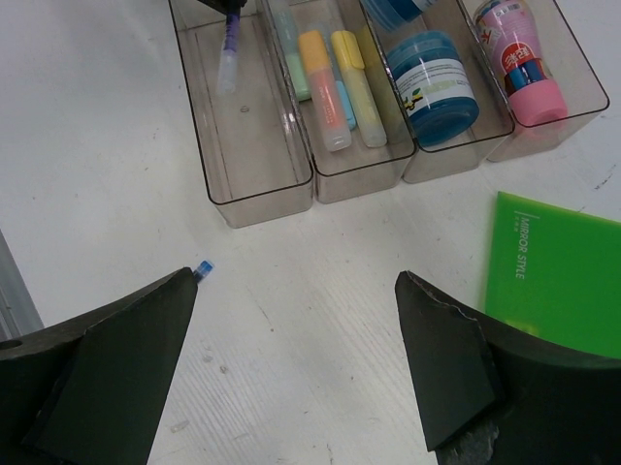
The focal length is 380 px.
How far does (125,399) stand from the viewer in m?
0.10

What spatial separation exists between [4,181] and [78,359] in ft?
1.17

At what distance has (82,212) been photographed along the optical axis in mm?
332

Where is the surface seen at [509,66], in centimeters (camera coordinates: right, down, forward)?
(17.3, -15.0, 32.7)

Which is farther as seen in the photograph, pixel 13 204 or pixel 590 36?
pixel 590 36

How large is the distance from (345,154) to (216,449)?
262mm

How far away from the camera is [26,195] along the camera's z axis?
13.26 inches

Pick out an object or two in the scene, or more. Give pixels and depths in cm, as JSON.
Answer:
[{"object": "pink bottle", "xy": [525, 58], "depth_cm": 32.2}]

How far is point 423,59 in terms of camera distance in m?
0.29

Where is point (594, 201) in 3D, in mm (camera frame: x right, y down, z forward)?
(251, -33, 333)

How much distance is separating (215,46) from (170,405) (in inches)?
13.17

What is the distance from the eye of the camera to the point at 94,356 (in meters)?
0.08

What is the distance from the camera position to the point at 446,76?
290 millimetres

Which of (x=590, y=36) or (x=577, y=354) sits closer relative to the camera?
(x=577, y=354)

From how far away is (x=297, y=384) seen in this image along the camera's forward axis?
0.29 meters

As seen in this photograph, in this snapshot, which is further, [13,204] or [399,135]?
[13,204]

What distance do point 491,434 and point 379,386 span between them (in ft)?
0.76

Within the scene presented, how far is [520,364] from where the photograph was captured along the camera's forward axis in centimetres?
6.4
